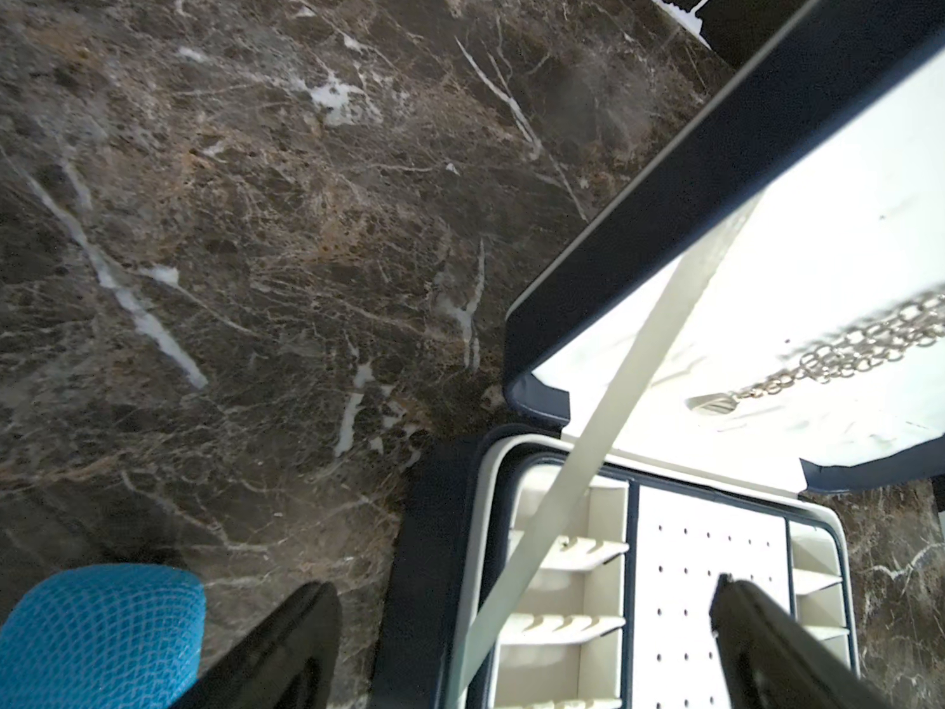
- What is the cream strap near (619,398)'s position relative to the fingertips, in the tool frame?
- 20 mm to the right / 39 mm up / 17 mm forward
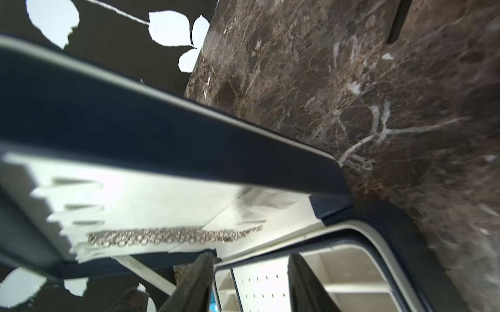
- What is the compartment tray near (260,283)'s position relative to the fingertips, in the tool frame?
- 12 mm to the right / 94 mm down / 43 mm forward
